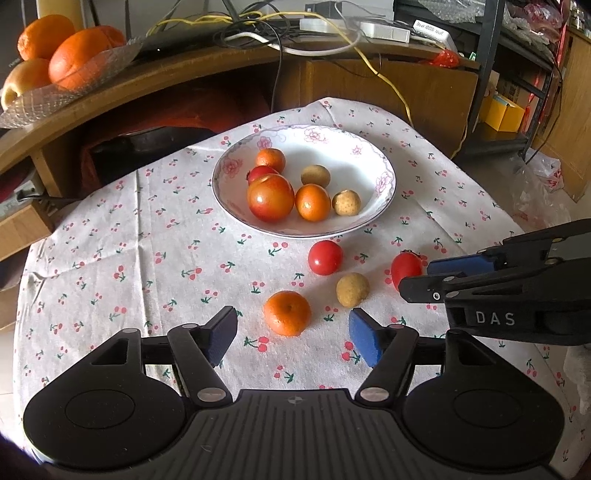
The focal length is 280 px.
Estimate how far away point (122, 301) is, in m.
0.206
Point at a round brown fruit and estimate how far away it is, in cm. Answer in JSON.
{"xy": [352, 290], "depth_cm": 19.2}
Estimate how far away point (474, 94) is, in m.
0.463
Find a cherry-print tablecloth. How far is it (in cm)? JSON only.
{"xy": [147, 258], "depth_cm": 23.5}
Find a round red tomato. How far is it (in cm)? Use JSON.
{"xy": [325, 257], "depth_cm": 21.2}
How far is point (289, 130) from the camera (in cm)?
31.2
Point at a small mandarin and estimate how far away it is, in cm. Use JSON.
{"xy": [287, 312], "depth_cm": 17.9}
